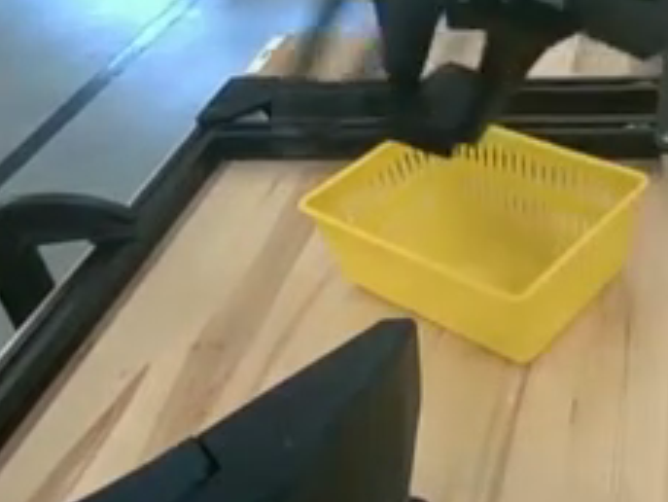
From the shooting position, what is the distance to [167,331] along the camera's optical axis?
0.548 meters

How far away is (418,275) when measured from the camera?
46.4 centimetres

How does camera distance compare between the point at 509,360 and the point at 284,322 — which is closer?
the point at 509,360

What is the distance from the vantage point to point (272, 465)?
0.238 ft

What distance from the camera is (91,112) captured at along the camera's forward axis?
111.88 inches

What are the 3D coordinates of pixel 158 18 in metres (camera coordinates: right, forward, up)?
(-0.558, 3.288, 0.770)

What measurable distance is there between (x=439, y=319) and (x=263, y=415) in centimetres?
40.9

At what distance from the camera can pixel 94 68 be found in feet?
10.111

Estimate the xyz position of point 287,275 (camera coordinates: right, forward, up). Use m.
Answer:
(-0.024, 0.561, -0.014)

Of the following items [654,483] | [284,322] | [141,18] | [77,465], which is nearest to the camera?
[654,483]

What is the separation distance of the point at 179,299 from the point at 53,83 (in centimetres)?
262.7

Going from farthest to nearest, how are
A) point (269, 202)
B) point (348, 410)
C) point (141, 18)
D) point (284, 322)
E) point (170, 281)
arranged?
point (141, 18)
point (269, 202)
point (170, 281)
point (284, 322)
point (348, 410)

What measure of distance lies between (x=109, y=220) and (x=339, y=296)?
0.149 meters

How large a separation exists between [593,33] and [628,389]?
7.15 inches

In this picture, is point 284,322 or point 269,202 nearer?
point 284,322

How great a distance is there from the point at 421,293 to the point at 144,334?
0.160 metres

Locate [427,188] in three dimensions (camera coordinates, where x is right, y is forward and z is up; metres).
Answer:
(0.057, 0.570, 0.038)

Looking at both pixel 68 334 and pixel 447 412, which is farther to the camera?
pixel 68 334

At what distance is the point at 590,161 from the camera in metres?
0.492

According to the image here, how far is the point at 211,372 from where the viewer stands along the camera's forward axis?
51.3 centimetres

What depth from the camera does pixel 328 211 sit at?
521 mm

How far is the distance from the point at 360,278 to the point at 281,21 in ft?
8.730

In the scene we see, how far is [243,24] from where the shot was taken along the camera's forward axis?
3130mm
